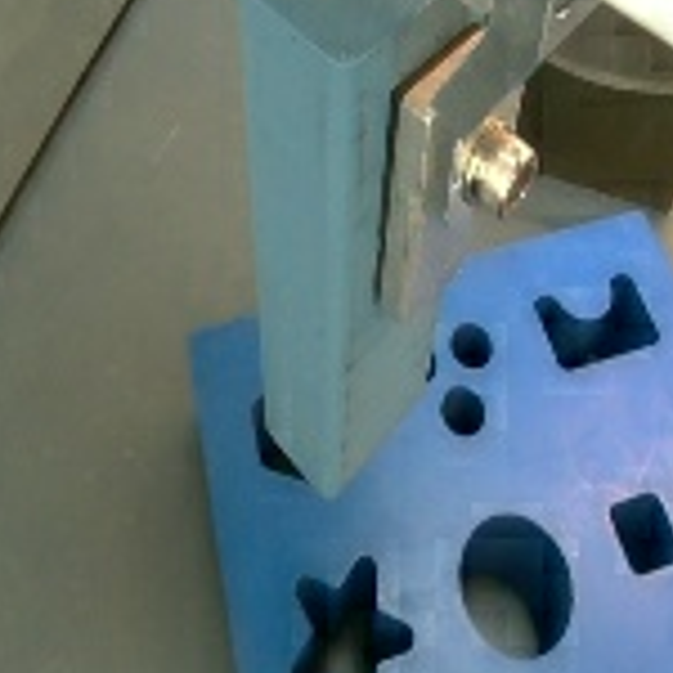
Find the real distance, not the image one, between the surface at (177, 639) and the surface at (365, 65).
Best guess: 24 centimetres.
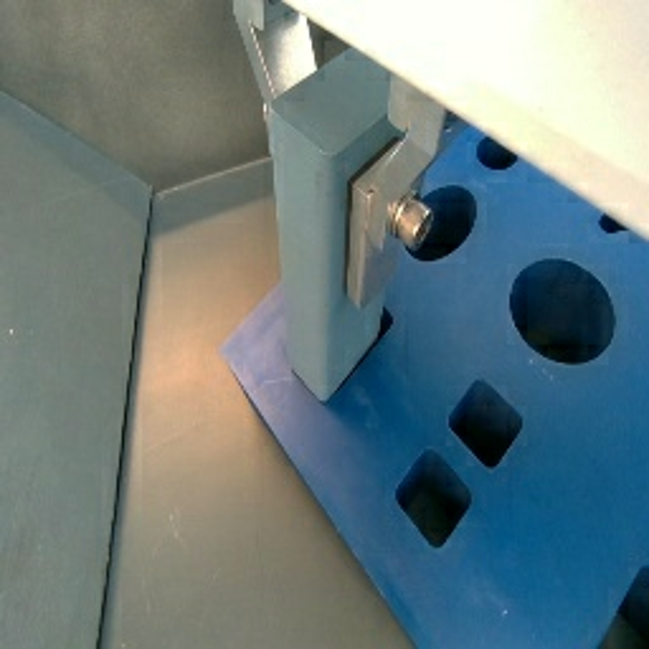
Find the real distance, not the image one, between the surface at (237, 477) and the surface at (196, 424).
Best guess: 4 centimetres.
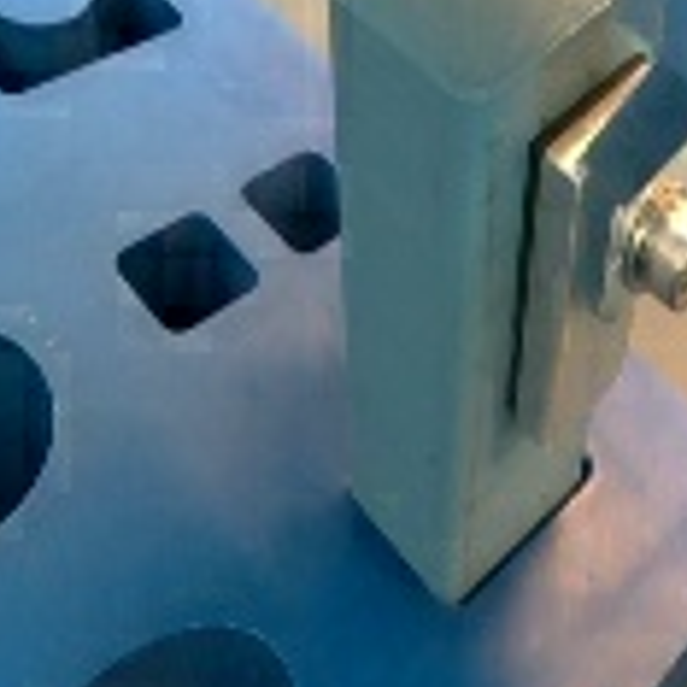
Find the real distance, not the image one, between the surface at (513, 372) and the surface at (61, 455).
Best guess: 9 centimetres.
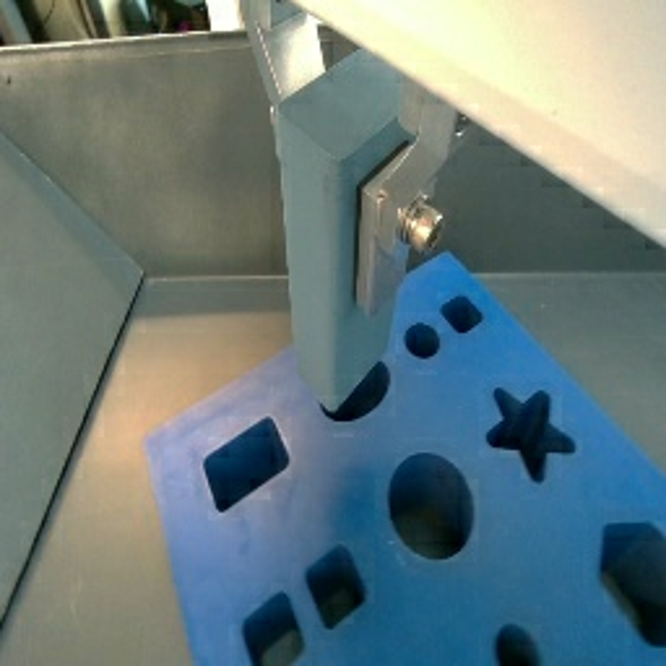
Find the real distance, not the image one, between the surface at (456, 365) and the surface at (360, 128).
Best guess: 16 centimetres.
